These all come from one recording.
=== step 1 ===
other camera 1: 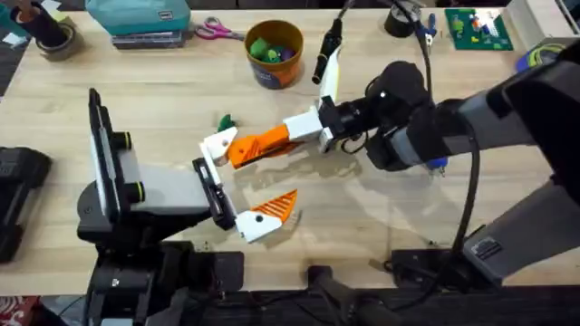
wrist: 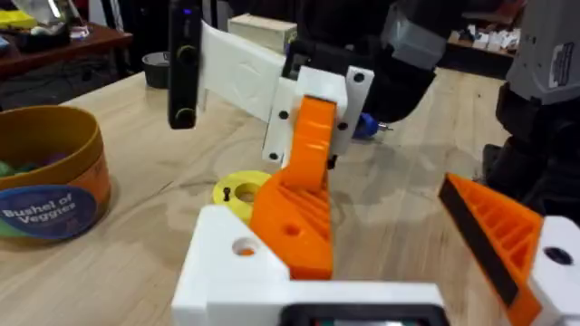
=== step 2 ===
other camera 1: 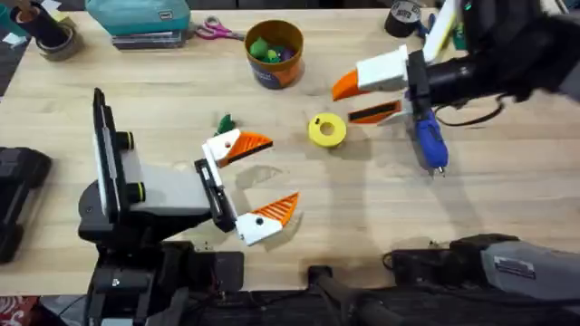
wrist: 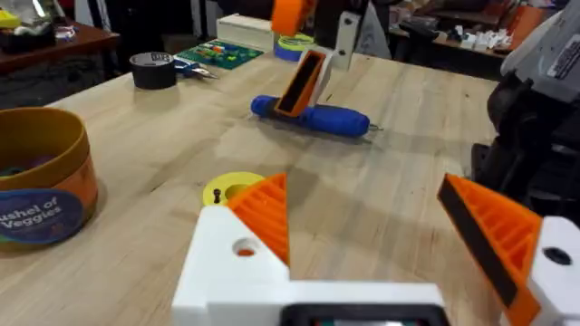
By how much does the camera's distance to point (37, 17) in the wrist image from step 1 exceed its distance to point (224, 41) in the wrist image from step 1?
109.5 cm
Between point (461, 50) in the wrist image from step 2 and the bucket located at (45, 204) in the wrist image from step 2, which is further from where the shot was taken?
point (461, 50) in the wrist image from step 2
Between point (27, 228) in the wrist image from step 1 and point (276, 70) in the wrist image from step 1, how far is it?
28.0 cm
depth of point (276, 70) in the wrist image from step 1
26.5 cm
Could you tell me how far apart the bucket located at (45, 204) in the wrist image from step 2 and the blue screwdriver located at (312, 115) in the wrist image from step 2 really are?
38.2 cm
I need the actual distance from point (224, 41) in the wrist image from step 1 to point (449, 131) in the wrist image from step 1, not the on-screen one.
47.4 cm
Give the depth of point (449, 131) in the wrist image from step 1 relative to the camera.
60.0 cm
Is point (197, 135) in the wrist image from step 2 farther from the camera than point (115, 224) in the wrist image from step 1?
yes
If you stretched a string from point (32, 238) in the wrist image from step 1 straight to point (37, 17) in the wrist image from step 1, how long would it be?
148.0 cm
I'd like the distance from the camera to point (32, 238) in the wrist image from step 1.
32.8 cm
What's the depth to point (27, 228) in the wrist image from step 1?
31.5 cm
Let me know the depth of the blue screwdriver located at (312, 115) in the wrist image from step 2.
55.3 cm
